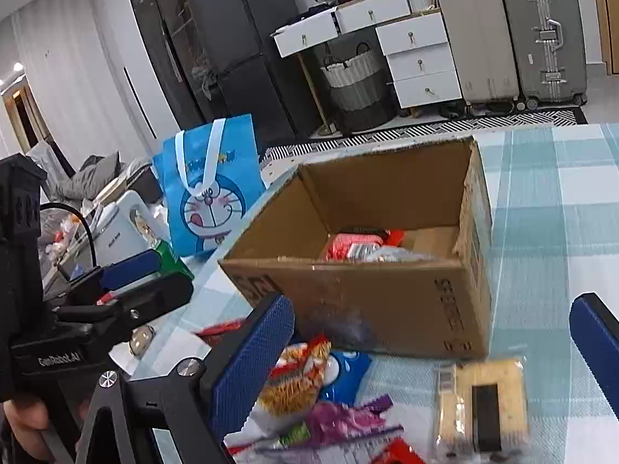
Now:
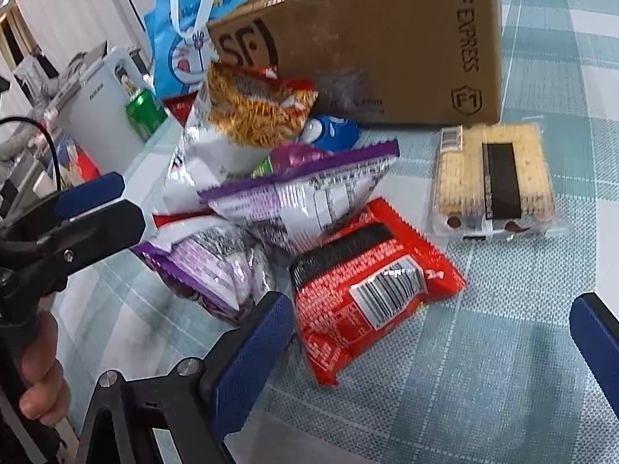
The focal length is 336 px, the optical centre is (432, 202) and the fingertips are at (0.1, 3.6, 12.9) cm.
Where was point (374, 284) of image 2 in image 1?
out of view
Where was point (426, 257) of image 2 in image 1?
out of view
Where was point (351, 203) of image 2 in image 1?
[372, 458]
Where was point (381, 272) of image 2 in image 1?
out of view
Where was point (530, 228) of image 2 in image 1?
[510, 457]
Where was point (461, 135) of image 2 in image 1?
[455, 377]
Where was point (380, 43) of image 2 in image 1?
[378, 311]
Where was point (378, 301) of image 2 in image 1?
out of view
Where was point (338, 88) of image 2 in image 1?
[346, 327]
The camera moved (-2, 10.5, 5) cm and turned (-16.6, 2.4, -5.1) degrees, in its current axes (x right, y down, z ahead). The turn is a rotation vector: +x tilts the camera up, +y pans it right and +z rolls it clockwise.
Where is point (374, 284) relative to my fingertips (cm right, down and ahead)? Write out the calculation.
Same point in image 1: out of view, so can't triangulate
Depth by eye ≈ 14.0 cm
Right of the camera = (x - centre x) × depth / focal length = (374 - 432) × 14.0 / 336 = -2.4 cm
Down from the camera = (y - centre y) × depth / focal length = (284 - 202) × 14.0 / 336 = 3.4 cm
Offset = (right, down, depth) - fingertips = (-2.4, 3.4, 14.0) - (0.1, 3.6, 12.9) = (-2.5, -0.2, 1.1) cm
Is that point where the fingertips would close? maybe
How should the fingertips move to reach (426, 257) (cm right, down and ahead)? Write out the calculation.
Same point in image 1: out of view, so can't triangulate
Depth by eye ≈ 15.8 cm
Right of the camera = (x - centre x) × depth / focal length = (426 - 432) × 15.8 / 336 = -0.3 cm
Down from the camera = (y - centre y) × depth / focal length = (257 - 202) × 15.8 / 336 = 2.6 cm
Offset = (right, down, depth) - fingertips = (-0.3, 2.6, 15.8) - (0.1, 3.6, 12.9) = (-0.4, -1.0, 2.9) cm
Is that point where the fingertips would close? no
